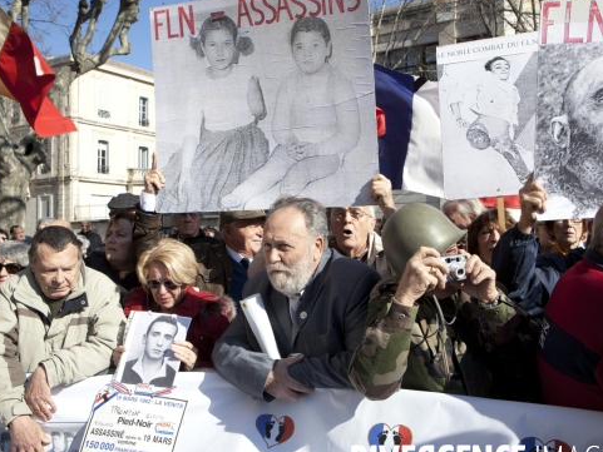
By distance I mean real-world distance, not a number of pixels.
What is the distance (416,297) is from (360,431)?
680 millimetres

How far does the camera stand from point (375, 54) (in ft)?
52.9

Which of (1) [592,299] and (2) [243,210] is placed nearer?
(1) [592,299]

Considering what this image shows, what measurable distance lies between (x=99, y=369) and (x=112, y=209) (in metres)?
1.92

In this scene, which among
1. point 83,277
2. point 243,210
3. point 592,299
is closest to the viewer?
point 592,299

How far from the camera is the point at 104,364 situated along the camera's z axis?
10.5 feet

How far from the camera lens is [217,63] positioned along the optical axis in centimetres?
381

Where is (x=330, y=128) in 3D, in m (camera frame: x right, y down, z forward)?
(0.15, -0.52, 3.59)

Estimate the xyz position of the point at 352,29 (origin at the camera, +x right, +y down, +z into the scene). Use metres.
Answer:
(0.27, -1.02, 3.52)

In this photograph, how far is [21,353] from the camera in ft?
10.5

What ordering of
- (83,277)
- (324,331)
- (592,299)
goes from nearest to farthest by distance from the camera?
(592,299) < (324,331) < (83,277)

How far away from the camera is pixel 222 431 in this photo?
2.88 m

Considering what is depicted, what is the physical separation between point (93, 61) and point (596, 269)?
11.9 meters

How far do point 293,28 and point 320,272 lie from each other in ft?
4.92

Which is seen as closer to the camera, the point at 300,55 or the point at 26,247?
the point at 300,55

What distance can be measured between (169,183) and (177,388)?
128cm

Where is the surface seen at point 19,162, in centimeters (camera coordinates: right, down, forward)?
(-510, -115, 1219)

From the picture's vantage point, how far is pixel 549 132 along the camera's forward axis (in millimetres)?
3551

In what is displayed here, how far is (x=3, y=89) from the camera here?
17.0 feet

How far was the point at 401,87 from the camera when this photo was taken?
4.88 m

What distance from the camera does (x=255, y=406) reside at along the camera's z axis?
9.46 feet

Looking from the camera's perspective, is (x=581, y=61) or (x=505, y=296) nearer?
(x=505, y=296)

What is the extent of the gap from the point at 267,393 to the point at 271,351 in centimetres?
17
